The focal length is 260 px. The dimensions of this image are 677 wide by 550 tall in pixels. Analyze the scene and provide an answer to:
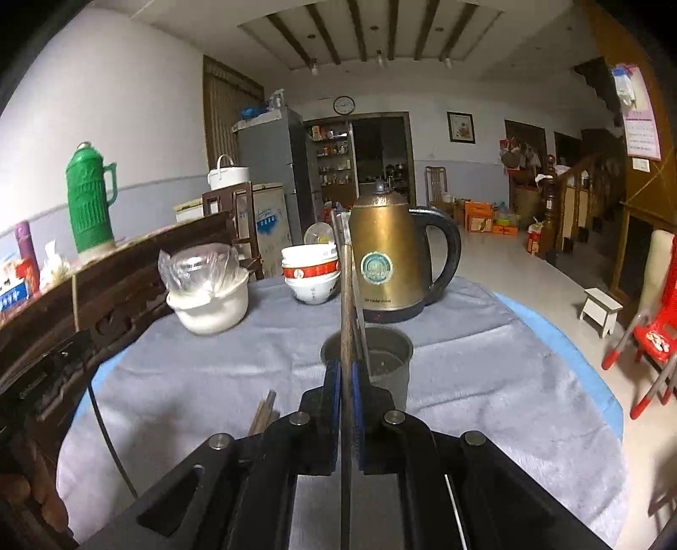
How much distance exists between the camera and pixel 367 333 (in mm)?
251

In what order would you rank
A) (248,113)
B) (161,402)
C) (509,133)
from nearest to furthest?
(161,402), (248,113), (509,133)

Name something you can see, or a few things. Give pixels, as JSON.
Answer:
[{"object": "dark brown wooden stick", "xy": [346, 296]}]

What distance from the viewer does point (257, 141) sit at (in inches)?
95.41

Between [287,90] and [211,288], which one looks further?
[287,90]

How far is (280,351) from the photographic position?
39.5cm

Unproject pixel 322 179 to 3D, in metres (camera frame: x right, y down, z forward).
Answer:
(-0.362, -2.115, 4.286)

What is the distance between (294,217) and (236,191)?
4.356 ft

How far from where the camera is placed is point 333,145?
13.413ft

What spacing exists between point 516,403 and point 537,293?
196.5cm

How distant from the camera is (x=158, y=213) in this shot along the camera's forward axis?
58.73 inches

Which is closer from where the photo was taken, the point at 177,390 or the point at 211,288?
the point at 177,390

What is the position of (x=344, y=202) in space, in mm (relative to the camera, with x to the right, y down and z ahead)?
(29, -1664, 4322)

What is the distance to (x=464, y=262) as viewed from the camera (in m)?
2.40

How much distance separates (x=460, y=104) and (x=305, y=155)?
116.24 inches

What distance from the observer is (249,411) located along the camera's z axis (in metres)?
0.28

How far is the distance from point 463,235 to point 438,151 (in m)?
1.67

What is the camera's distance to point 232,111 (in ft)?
7.55
